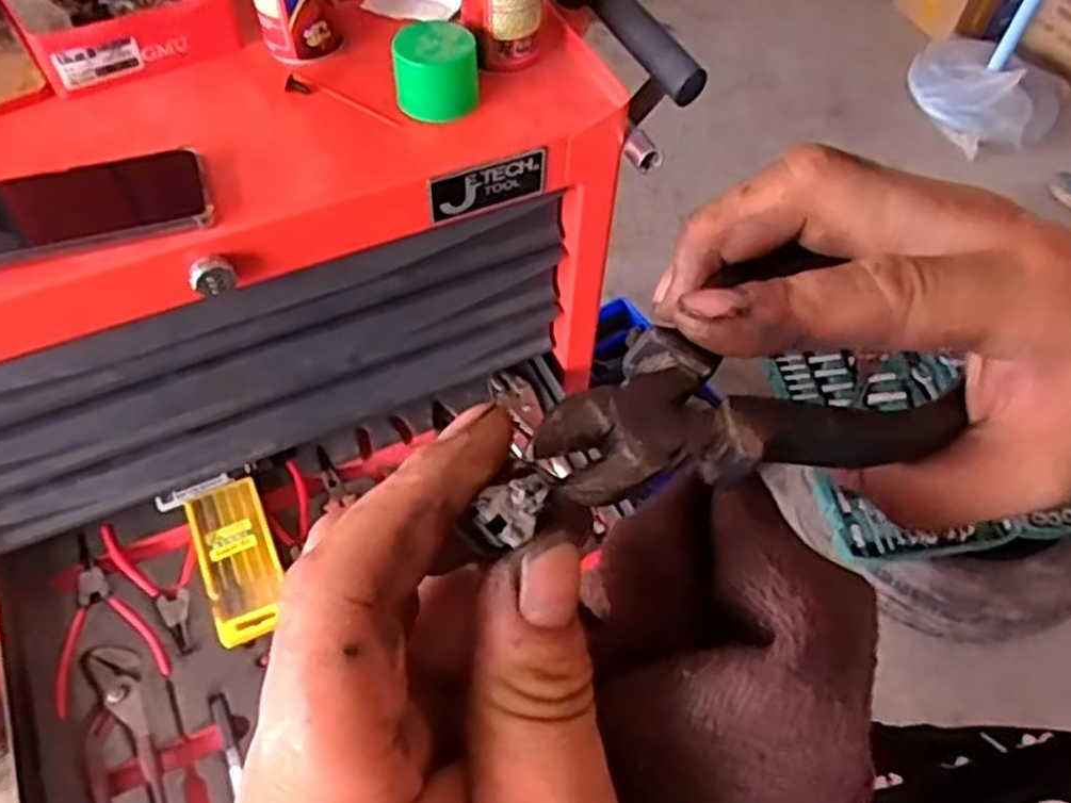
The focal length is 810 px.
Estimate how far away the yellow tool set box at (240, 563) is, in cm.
77.7
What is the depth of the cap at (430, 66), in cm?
62.9
